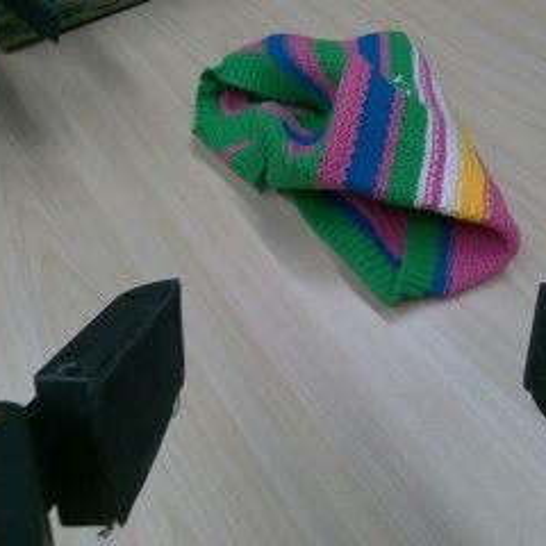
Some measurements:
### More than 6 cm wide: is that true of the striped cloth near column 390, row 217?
Yes

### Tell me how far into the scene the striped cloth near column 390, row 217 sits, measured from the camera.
25.4 cm

